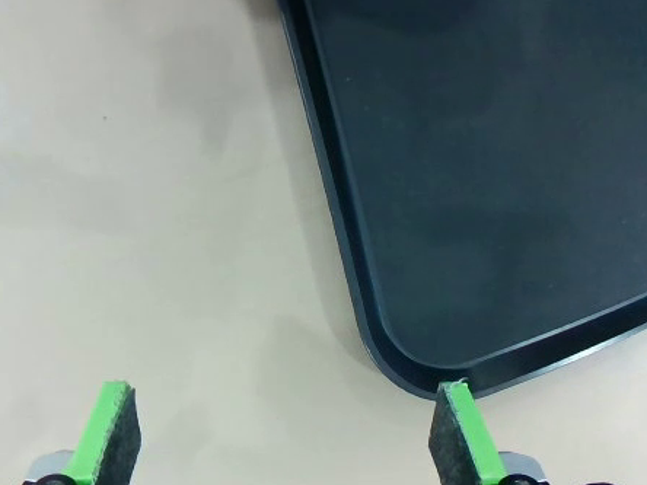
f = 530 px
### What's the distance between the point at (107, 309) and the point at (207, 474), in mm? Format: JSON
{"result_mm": 105}

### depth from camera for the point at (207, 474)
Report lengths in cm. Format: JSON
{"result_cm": 26.0}

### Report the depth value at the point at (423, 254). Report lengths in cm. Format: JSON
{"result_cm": 26.1}

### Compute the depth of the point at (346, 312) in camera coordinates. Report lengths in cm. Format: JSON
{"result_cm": 26.2}

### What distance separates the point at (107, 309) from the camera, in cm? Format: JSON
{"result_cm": 24.1}

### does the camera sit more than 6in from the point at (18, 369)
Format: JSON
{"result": true}

